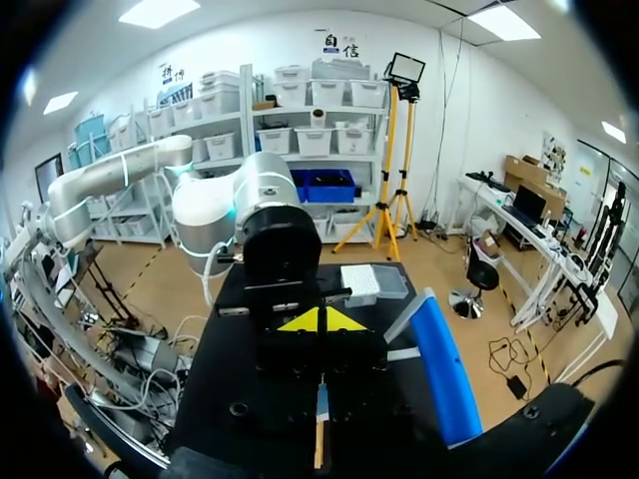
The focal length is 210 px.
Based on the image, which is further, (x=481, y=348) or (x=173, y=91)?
(x=173, y=91)

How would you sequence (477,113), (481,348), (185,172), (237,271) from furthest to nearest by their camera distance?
(477,113) → (481,348) → (237,271) → (185,172)

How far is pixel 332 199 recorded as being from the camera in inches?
72.22

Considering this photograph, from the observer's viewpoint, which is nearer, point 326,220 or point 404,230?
point 326,220

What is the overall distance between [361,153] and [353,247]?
0.994 metres

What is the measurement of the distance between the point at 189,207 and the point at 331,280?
0.567 meters

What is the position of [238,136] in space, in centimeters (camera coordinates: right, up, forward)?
(-79.6, 90.0, 170.3)

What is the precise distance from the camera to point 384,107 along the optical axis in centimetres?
149.6

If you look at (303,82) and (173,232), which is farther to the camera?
(173,232)

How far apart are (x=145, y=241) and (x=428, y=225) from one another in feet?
12.578

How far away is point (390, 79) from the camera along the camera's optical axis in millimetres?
1190

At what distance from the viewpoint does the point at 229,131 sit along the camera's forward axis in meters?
1.929

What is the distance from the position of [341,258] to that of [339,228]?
0.308 meters

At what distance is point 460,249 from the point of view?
216.1 centimetres

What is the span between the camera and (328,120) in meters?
1.833

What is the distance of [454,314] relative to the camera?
1.417 metres

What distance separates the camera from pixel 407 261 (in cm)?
204.6

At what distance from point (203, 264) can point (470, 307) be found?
192.1 centimetres

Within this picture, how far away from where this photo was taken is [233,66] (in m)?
1.585

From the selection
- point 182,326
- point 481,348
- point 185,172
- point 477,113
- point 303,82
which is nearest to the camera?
point 185,172

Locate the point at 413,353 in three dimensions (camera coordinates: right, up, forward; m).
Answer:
(0.242, -0.325, 0.462)

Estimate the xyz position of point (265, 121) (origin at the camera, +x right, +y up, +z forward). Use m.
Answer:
(-0.594, 1.131, 1.867)

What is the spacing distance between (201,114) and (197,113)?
0.043m
